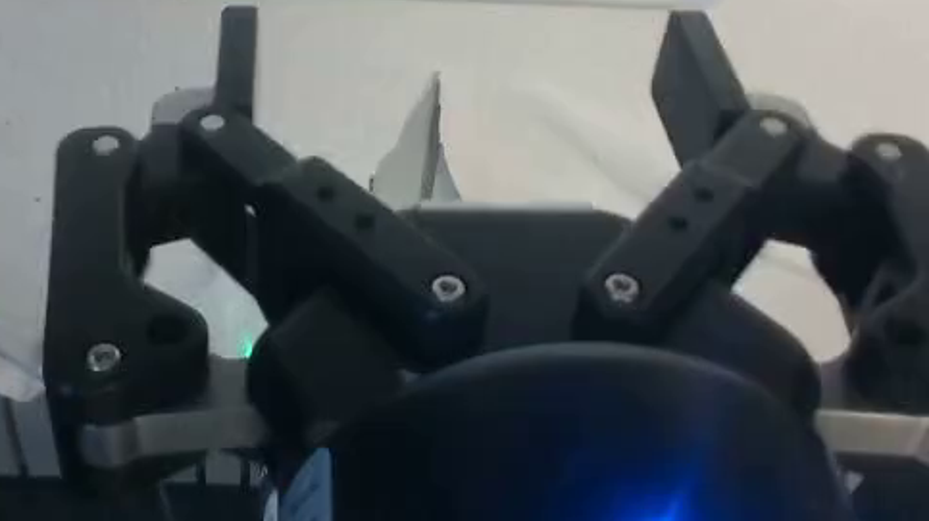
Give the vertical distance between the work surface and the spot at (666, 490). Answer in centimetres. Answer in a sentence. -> Measured up from the work surface, the spot at (666, 490) is at 45.8 centimetres.
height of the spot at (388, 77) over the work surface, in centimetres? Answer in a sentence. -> Relative to the work surface, the height of the spot at (388, 77) is 0.0 centimetres.
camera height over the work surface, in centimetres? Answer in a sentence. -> The camera is 50.8 centimetres above the work surface.
